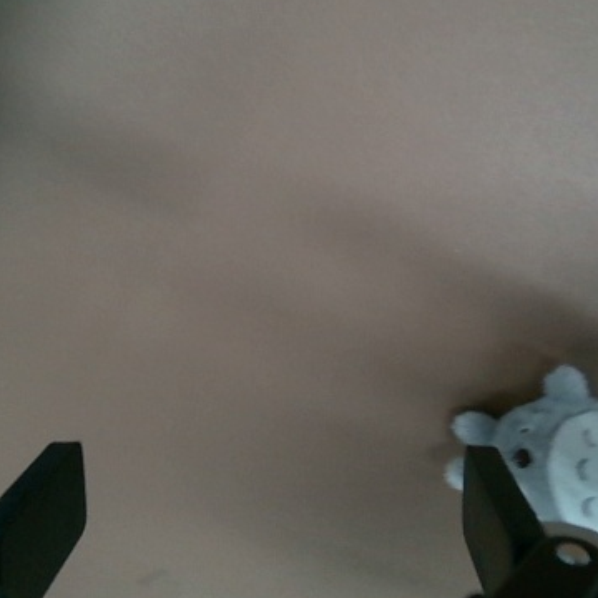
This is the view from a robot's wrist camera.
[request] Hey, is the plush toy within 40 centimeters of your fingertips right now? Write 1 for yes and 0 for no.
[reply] 1
